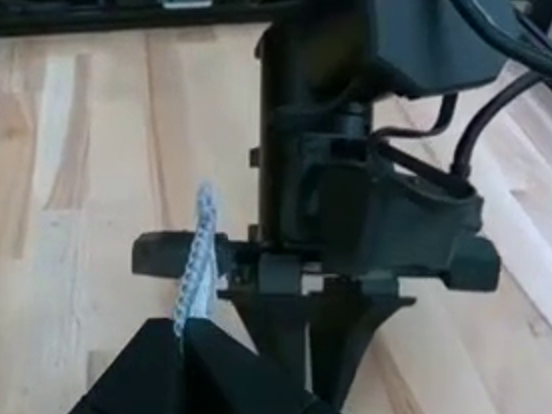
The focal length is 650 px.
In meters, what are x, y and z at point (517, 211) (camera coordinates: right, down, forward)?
(0.165, 0.004, 0.507)

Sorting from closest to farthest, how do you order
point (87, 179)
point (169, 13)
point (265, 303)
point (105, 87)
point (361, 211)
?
point (361, 211) < point (265, 303) < point (87, 179) < point (105, 87) < point (169, 13)

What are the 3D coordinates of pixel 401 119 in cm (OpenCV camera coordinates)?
(9.9, -7.3, 58.5)

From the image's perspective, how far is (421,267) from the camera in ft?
0.99

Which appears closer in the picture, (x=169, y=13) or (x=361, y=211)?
(x=361, y=211)

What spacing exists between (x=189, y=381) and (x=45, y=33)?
0.64 m

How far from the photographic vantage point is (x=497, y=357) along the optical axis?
402 millimetres

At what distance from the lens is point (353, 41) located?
273 millimetres

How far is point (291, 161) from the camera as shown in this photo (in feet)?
1.04

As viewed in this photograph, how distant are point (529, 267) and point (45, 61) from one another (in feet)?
1.47

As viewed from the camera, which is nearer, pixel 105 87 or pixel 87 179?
pixel 87 179

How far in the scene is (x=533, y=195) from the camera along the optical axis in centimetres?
52.3

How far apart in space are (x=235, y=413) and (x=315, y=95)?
25.1 centimetres

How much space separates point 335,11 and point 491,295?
0.768ft

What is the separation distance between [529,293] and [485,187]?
104mm

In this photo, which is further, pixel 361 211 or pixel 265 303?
pixel 265 303

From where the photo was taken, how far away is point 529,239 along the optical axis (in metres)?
0.48

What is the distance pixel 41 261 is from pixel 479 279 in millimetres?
261

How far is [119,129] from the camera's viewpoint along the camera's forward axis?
53.8 centimetres

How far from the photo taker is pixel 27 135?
51.8 centimetres

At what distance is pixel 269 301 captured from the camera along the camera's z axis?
12.18 inches

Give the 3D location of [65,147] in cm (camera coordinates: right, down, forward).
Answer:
(-17.1, -5.0, 51.1)

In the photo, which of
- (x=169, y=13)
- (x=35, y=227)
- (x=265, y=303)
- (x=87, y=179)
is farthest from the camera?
(x=169, y=13)
